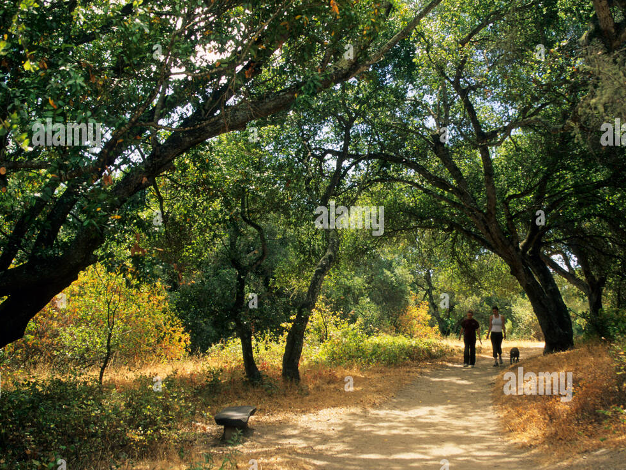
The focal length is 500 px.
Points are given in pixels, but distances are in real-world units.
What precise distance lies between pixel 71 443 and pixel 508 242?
12.1 metres

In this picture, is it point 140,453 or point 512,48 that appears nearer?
point 140,453

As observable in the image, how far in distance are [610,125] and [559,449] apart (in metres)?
5.37

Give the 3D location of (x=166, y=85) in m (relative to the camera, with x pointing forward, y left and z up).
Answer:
(7.44, 2.11, 2.15)

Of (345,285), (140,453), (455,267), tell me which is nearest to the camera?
(140,453)

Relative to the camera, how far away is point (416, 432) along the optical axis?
926 cm

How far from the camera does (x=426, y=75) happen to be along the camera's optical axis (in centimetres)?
1299

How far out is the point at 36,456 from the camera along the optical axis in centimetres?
658

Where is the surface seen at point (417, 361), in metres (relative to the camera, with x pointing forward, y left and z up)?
(20.04, -4.29, -5.21)

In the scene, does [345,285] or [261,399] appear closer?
[261,399]

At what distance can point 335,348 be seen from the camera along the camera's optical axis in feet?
61.6

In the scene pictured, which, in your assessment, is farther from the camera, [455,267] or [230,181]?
[455,267]

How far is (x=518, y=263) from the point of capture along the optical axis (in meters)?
14.8

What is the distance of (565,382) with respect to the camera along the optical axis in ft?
31.3

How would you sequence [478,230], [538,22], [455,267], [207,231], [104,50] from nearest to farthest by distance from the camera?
[104,50] → [538,22] → [207,231] → [478,230] → [455,267]

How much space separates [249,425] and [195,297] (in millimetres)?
3655

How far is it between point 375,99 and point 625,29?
6630 mm

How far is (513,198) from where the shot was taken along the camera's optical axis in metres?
14.4

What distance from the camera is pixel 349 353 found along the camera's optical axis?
1858 centimetres

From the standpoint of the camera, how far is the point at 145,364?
1619 centimetres

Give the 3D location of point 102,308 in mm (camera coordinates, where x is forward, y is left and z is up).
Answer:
(13280, 5424, -1906)

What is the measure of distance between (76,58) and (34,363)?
10439mm

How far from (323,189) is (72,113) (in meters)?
8.84
